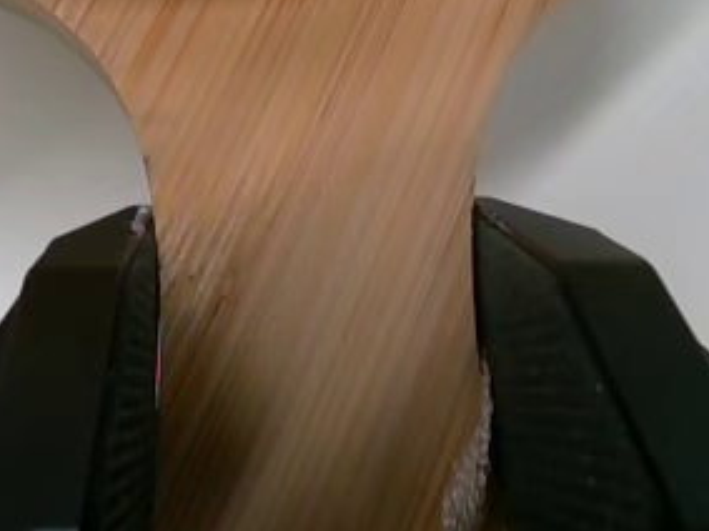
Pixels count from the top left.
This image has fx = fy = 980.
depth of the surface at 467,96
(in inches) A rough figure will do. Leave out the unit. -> 4
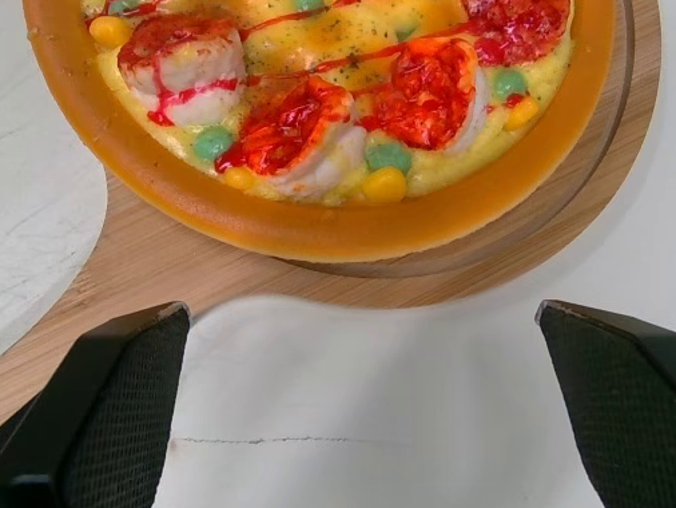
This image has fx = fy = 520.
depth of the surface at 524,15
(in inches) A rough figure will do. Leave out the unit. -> 6
